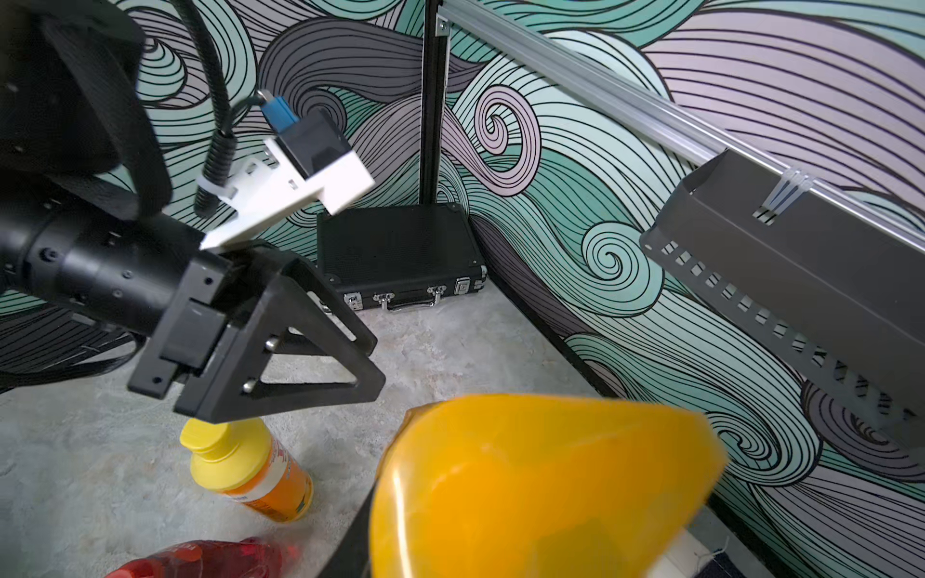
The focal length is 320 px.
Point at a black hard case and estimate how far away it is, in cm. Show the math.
Pixel: (403, 251)
Edges: (398, 206), (404, 305)
Size in pixels = sqrt((404 - 398)**2 + (305 - 206)**2) = 99 px
Physical size ~ 20.5 cm
Distance from the camera = focal length * physical size / size in pixels = 320 * 20.5 / 99 = 66.3 cm
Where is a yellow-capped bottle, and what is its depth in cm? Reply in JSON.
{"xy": [242, 464], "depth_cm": 25.2}
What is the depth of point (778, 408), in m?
0.402
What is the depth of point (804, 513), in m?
0.421
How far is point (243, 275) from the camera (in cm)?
16.7
